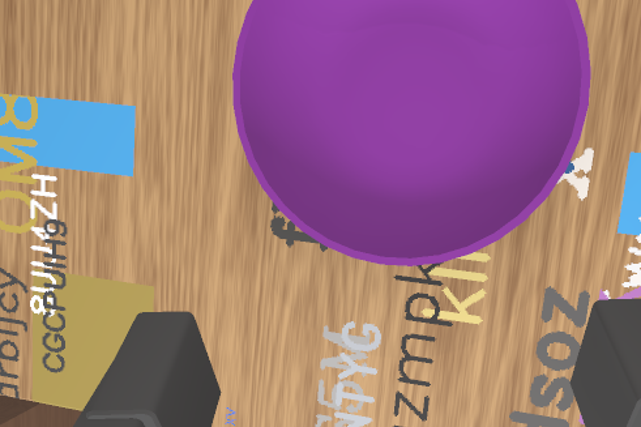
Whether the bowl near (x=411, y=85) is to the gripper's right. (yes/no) yes
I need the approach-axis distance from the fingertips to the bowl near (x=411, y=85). 13.1cm
